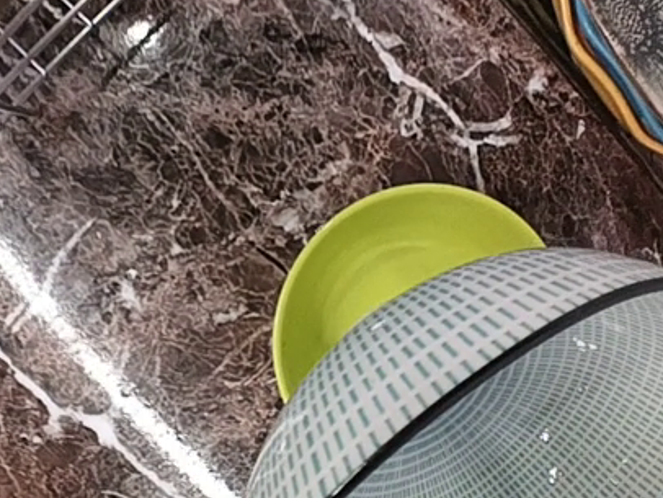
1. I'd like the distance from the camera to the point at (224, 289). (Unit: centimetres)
Roughly 24.4 centimetres.
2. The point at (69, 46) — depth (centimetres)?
It's roughly 23.9 centimetres from the lens.
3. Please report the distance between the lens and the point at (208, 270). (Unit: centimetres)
It's 24.4 centimetres away.
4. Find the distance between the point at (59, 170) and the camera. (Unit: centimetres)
Approximately 23.9 centimetres.
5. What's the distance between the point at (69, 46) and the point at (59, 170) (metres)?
Somewhere around 0.062 metres.
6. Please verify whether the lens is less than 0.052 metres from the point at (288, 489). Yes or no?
No.
